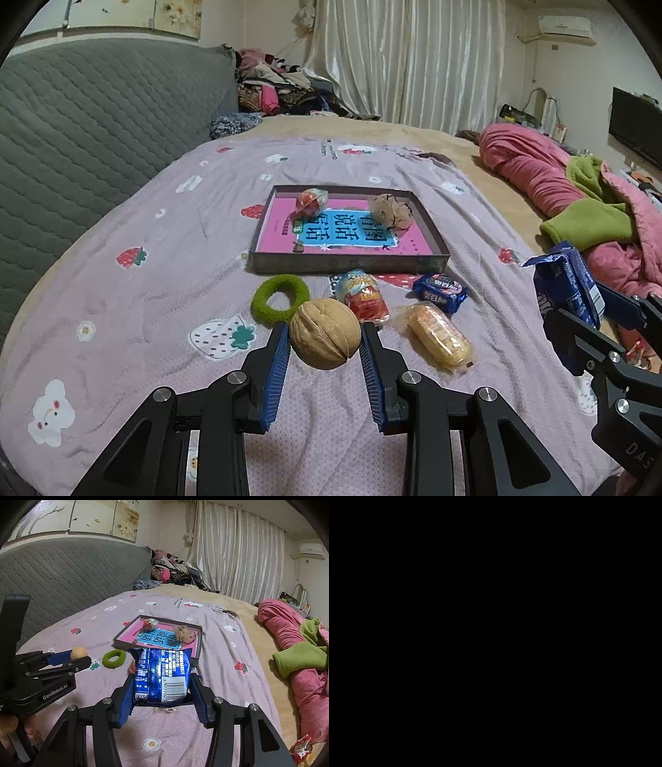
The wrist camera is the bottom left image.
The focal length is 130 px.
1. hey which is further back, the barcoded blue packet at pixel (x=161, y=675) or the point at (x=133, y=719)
The point at (x=133, y=719).
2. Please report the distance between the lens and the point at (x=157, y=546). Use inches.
Approximately 84.9 in.
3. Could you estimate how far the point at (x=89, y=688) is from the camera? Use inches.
Approximately 10.8 in.
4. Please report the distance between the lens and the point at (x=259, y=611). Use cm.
Approximately 76.3 cm.
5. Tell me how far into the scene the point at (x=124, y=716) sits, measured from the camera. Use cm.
Approximately 7.0 cm.
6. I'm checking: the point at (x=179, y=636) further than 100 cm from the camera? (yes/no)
No.
